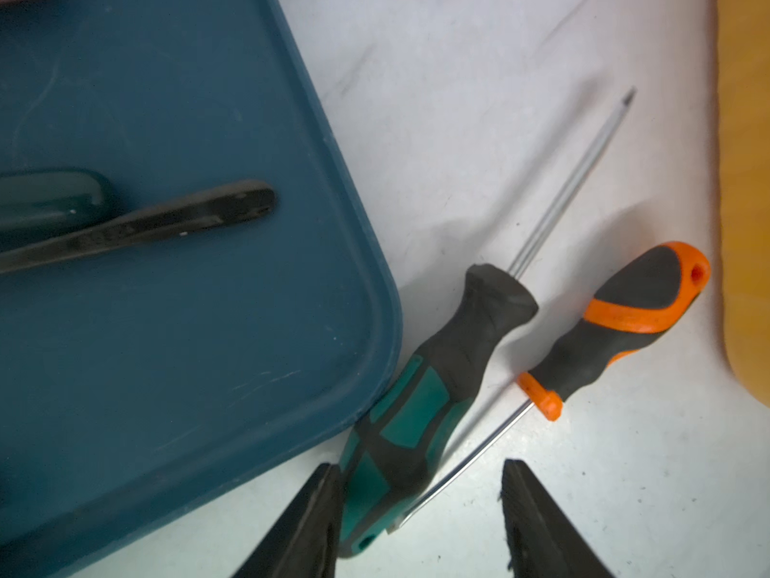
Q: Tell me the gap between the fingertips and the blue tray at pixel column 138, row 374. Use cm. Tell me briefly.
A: Roughly 9.0 centimetres.
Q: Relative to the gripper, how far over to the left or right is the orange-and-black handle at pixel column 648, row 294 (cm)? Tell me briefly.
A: 8.1 centimetres right or so.
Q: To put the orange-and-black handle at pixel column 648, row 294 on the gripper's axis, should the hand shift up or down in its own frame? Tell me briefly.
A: It's up in the gripper's frame.
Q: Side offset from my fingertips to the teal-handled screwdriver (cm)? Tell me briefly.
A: Should be 0.4 centimetres left.
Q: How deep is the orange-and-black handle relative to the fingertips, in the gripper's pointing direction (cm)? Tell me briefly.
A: Roughly 3.7 centimetres ahead of the tips.
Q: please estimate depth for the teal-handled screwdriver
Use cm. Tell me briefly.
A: Roughly 9.4 centimetres from the viewpoint.
